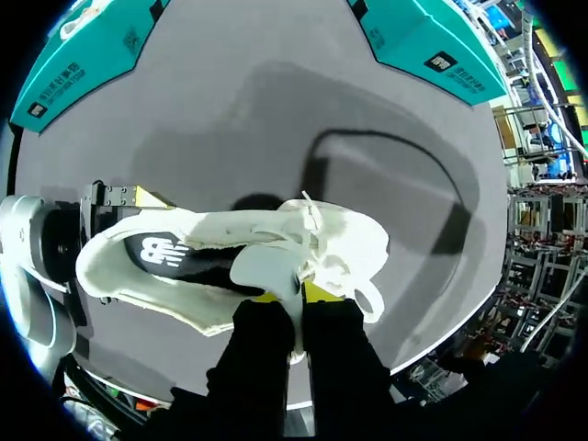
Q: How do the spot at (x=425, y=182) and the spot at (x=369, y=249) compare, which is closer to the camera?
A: spot at (x=369, y=249)
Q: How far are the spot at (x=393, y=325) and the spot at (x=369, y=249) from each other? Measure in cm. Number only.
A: 20.6
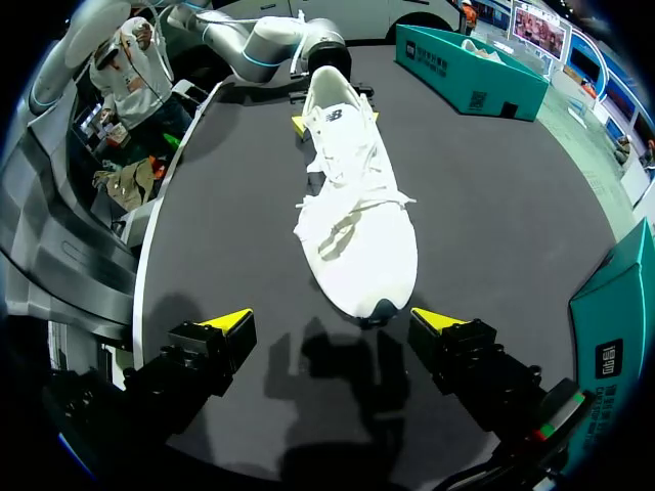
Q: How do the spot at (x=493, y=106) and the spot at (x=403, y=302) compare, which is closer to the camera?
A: spot at (x=403, y=302)
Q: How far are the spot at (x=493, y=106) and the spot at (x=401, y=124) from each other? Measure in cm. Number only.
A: 24.9
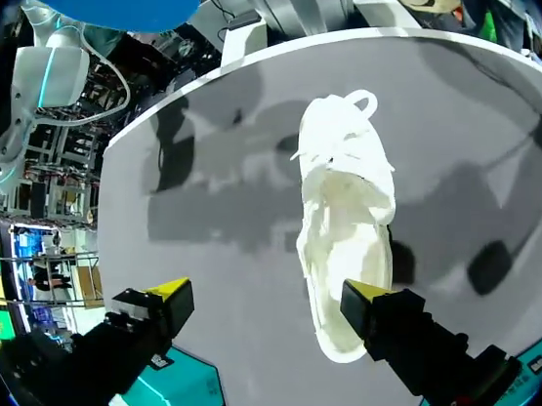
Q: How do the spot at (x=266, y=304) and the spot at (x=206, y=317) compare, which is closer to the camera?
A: spot at (x=266, y=304)
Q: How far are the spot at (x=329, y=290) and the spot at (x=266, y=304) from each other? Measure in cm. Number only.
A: 14.8
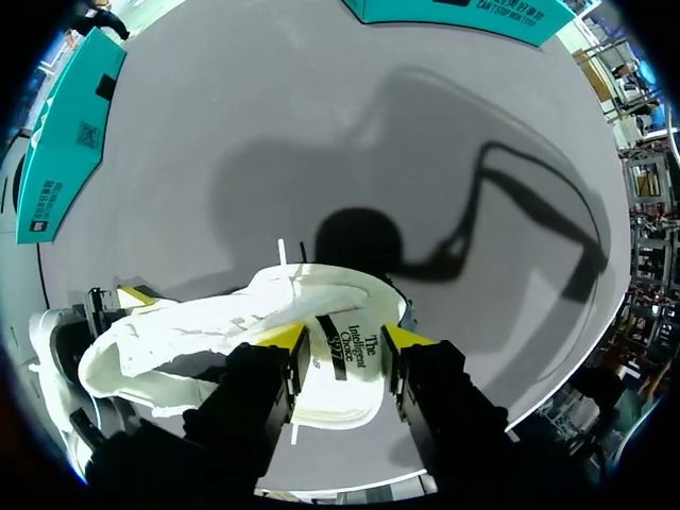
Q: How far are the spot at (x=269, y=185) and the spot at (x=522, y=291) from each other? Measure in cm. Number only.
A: 27.3
